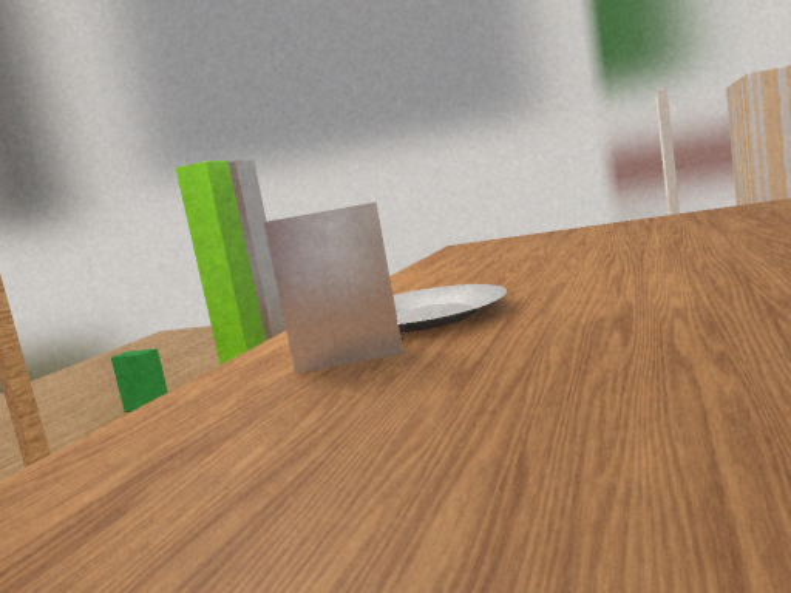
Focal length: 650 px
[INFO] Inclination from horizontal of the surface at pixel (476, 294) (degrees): 20 degrees
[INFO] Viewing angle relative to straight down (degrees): 81 degrees
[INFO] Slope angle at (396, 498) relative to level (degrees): 0 degrees
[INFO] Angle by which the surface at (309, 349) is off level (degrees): 90 degrees
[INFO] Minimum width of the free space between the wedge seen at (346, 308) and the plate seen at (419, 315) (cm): 3cm
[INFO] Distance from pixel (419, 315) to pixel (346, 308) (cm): 18cm
